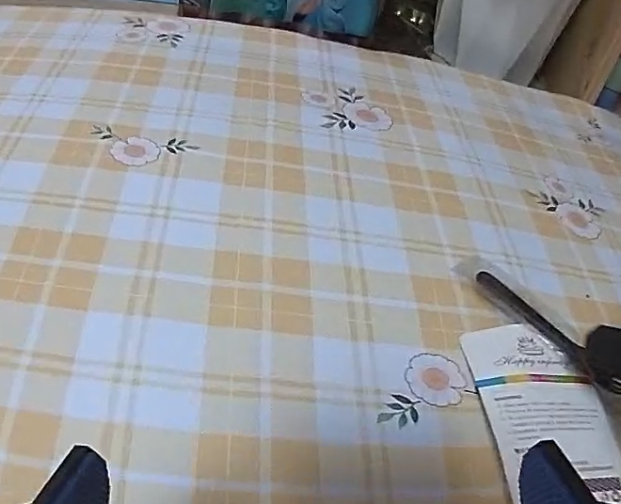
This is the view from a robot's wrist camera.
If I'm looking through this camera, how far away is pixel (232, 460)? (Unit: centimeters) 21.5 cm
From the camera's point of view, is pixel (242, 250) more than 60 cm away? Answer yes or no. no
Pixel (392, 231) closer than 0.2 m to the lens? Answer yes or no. no
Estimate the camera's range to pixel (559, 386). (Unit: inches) 10.2 in
